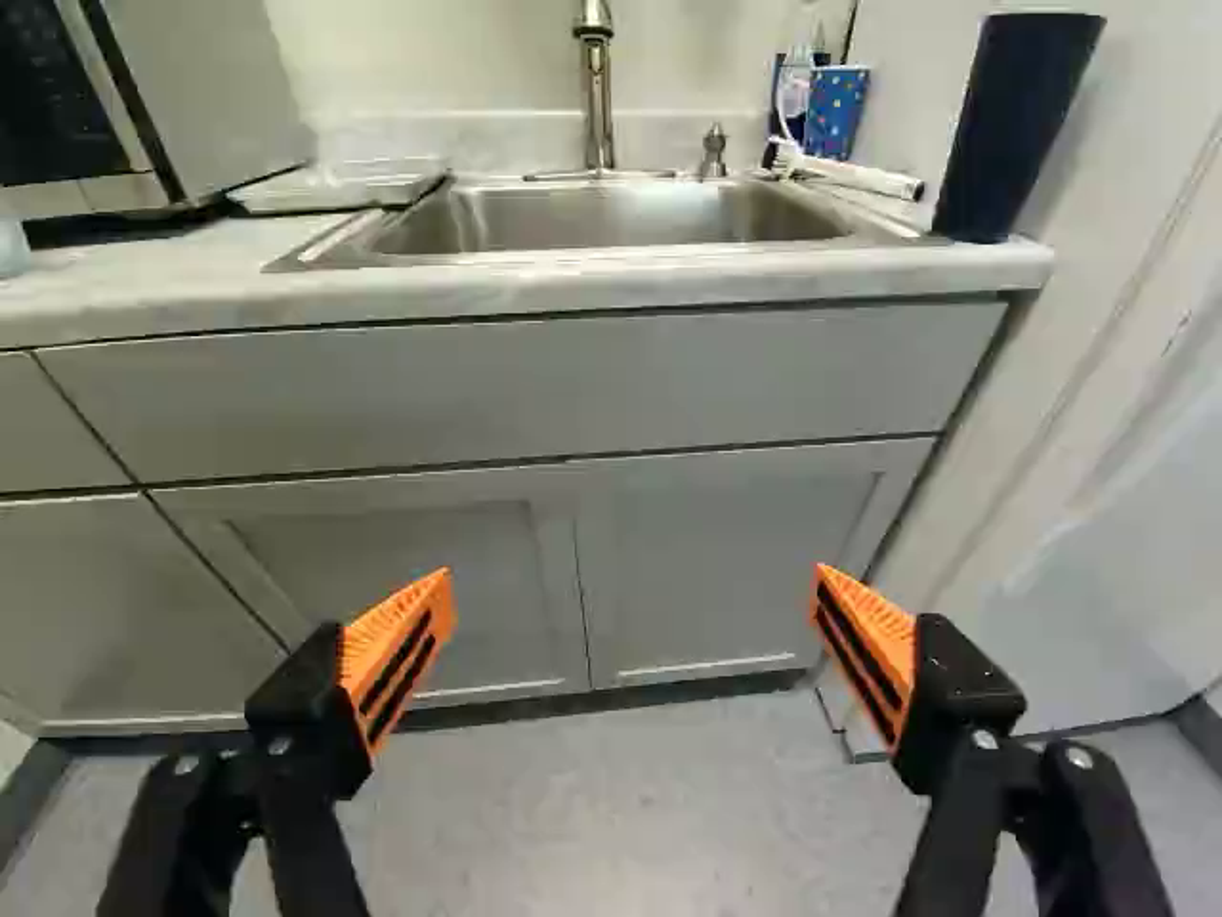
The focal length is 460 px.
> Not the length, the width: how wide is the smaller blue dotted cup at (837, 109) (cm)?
approximately 8.3 centimeters
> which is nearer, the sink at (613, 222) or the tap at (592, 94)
the tap
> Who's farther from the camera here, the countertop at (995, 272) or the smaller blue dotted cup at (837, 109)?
the smaller blue dotted cup
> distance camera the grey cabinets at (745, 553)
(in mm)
approximately 653 millimeters
